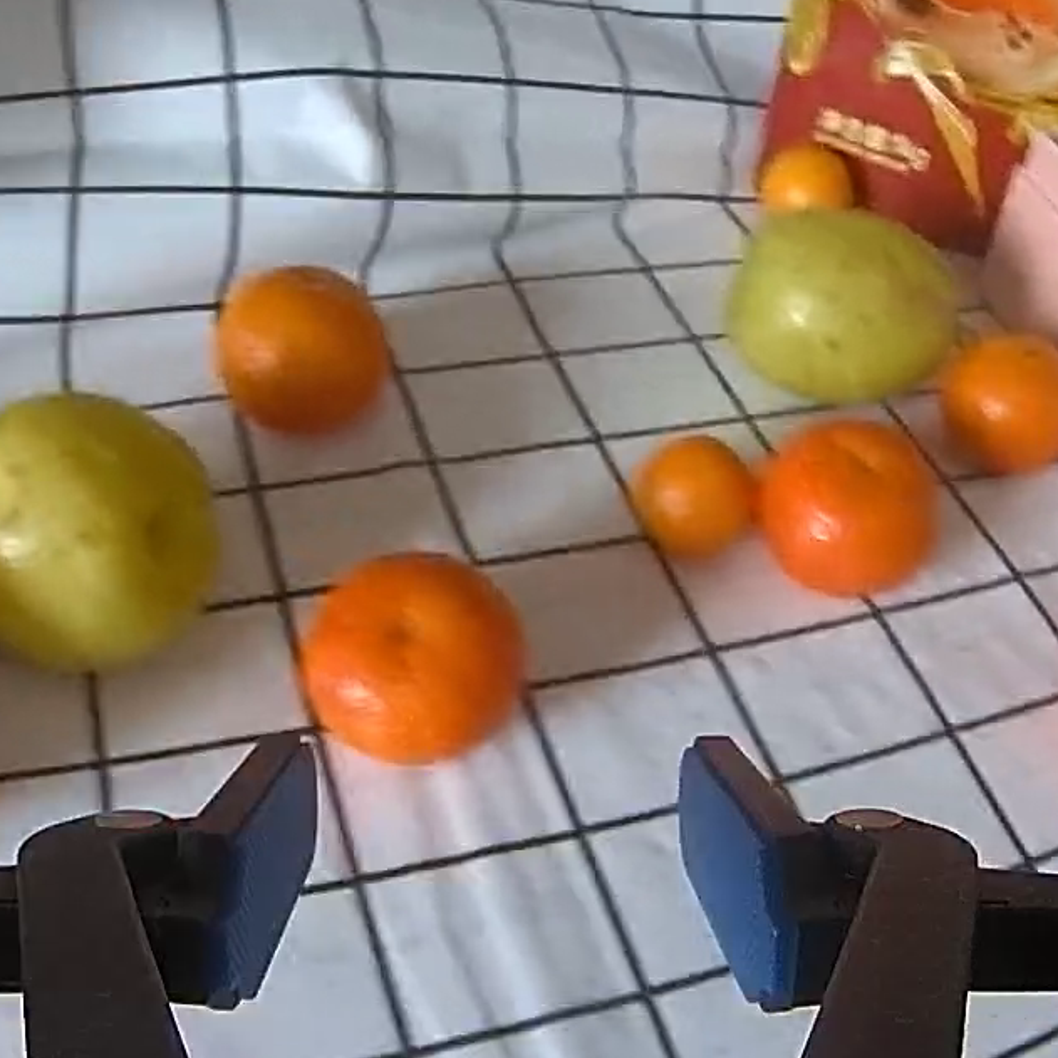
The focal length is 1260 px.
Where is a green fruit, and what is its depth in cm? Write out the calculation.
Pixel: (72, 523)
Opposite edges: (72, 394), (72, 669)
Apparent size = 669 - 394 = 275 px
Physical size ~ 5.7 cm
Depth = focal length * physical size / apparent size = 1260 * 5.7 / 275 = 26.1 cm
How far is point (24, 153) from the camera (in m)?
0.351
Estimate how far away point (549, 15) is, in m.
0.414
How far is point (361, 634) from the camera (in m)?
0.245
